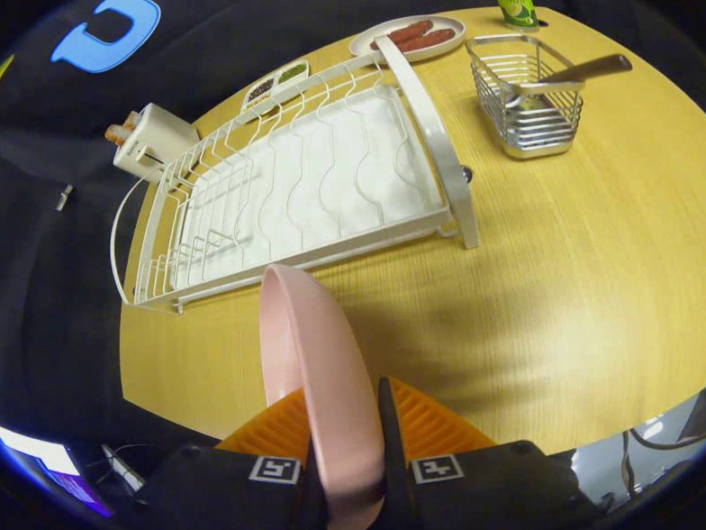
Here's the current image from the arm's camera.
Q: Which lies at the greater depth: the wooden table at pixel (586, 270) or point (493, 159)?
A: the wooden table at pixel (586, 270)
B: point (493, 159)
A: B
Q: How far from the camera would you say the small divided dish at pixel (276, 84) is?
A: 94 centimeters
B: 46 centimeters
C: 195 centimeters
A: B
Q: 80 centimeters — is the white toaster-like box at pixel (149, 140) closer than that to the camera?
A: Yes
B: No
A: A
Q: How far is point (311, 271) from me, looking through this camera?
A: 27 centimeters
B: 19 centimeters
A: A
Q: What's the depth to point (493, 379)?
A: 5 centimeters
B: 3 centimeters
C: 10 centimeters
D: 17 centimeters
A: D
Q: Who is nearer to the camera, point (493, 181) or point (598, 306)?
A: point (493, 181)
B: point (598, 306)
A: B
